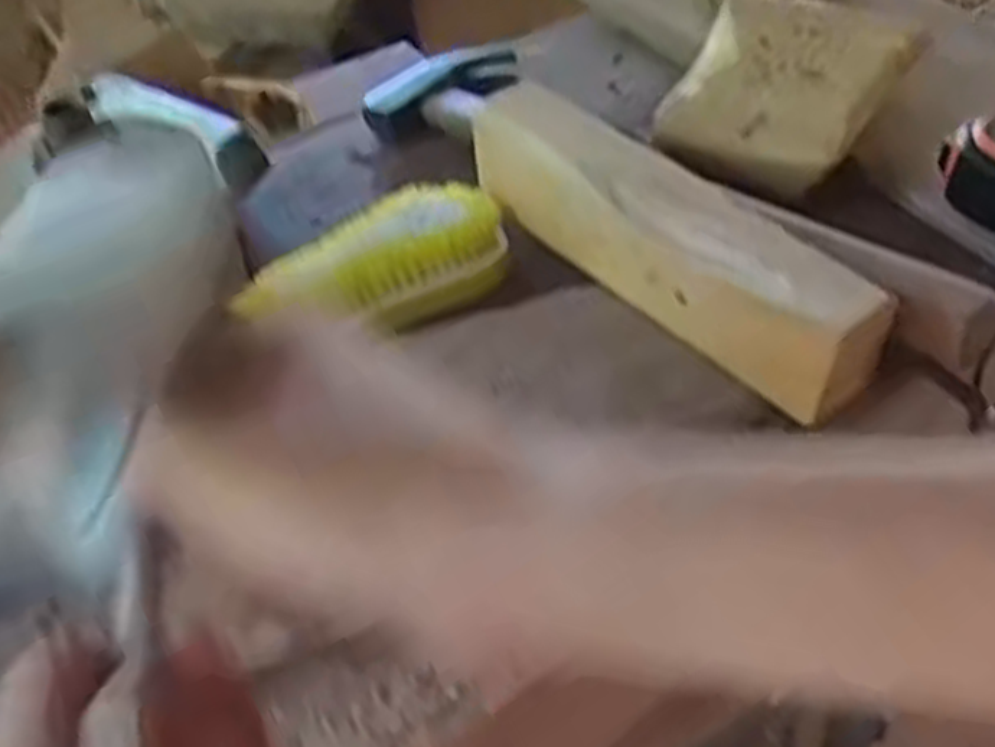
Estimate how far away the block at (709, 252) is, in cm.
49.7
